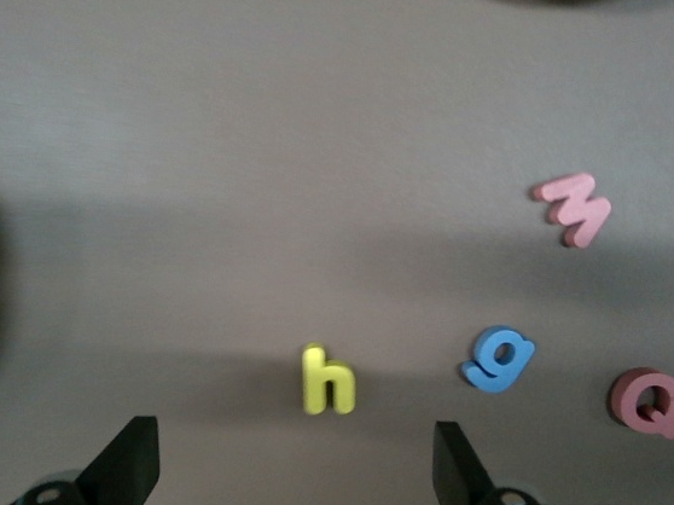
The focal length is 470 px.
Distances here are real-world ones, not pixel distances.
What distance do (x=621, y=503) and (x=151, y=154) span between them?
298mm

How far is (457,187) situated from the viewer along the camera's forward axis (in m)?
0.22

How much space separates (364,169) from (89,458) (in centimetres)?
19.9

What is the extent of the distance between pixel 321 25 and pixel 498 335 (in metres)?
0.17

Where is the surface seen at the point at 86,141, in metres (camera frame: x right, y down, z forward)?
(-0.116, -0.051, 0.214)

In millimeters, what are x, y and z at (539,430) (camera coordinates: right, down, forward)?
(104, 92, 239)

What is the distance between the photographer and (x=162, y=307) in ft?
0.73

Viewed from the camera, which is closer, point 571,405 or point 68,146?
point 68,146

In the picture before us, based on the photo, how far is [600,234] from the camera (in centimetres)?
22.9

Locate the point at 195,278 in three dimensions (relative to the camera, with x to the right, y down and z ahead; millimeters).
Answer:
(-68, 13, 223)

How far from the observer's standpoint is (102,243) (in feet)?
0.72

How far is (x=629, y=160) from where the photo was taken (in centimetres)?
22.6

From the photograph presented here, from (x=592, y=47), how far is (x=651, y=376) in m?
0.16

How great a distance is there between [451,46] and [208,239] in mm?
143

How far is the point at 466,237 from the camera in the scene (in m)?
0.23

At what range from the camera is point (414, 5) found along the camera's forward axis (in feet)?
0.70

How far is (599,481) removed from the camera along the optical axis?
0.24 metres

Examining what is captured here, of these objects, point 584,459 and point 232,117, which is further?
point 584,459

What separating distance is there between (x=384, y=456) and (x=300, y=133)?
165 millimetres

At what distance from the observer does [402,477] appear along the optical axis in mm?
238

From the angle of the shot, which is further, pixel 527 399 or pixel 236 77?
pixel 527 399
